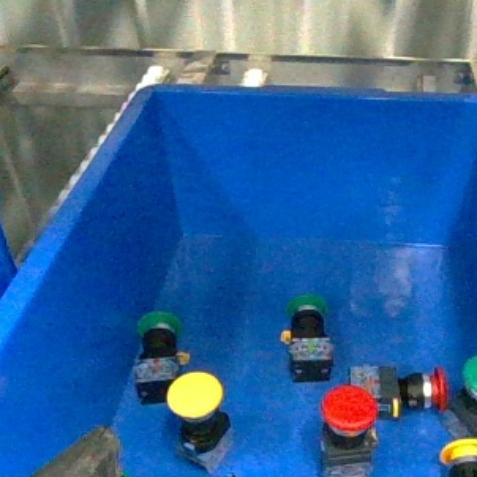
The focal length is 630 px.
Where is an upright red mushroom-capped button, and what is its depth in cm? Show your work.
Location: (348, 408)
Opposite edges: (329, 390), (368, 429)
Apparent span = sqrt((368 - 329)^2 + (429 - 390)^2) = 55 px
Real span: about 4.0 cm
Depth = focal length * real span / apparent span = 630 * 4.0 / 55 = 45.8 cm
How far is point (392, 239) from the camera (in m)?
0.713
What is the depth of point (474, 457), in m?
0.462
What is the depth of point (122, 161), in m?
0.525
